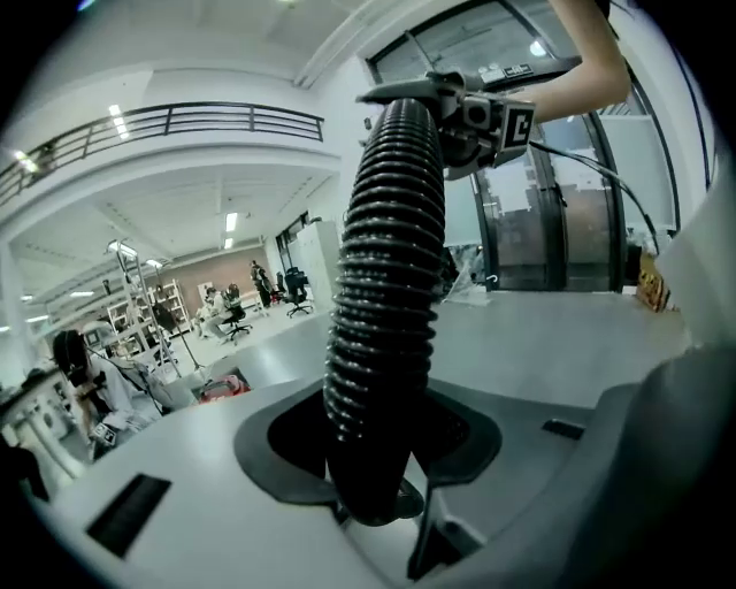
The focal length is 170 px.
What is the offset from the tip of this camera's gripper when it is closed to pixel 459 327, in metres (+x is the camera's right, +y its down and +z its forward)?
(0.834, 0.273, 1.342)

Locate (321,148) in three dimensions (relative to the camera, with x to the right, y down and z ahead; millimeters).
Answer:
(-761, -2438, 2457)

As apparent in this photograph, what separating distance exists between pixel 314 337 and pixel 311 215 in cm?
315.2

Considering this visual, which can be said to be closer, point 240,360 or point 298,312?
point 240,360

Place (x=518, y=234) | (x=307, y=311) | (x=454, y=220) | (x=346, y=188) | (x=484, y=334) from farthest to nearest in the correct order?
(x=307, y=311), (x=346, y=188), (x=454, y=220), (x=518, y=234), (x=484, y=334)

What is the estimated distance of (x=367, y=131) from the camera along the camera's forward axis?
2.172 meters

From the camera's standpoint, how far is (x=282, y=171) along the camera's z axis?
2.305m

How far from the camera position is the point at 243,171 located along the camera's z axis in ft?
6.273

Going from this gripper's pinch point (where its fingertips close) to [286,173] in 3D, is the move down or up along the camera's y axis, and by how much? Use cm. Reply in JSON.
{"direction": "up", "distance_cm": 198.1}

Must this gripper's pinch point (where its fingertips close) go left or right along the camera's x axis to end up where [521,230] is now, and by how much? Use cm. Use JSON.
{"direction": "right", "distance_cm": 183.1}

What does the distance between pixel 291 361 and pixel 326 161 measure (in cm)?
312.5

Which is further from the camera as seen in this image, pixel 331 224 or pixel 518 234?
pixel 331 224

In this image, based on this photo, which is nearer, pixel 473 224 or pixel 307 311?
pixel 473 224

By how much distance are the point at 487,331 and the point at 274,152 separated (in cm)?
339.9

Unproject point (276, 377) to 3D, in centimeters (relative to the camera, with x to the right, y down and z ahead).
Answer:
(-74.9, 72.9, 128.6)

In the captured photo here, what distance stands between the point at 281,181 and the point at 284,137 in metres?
1.073

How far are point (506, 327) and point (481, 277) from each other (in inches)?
47.41

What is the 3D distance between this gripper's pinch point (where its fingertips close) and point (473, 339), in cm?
141.8

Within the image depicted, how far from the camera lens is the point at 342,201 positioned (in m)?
3.044

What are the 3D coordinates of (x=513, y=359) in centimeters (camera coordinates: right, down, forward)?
(93.4, 43.3, 87.2)

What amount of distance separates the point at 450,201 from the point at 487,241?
2.452ft

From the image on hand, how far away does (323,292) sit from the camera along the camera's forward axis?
357.2 centimetres

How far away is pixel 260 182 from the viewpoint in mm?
2727

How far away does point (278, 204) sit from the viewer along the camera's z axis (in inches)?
158.95

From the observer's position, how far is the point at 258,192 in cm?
309.0

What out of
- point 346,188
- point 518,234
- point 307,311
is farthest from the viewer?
point 307,311

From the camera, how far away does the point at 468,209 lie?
1997mm
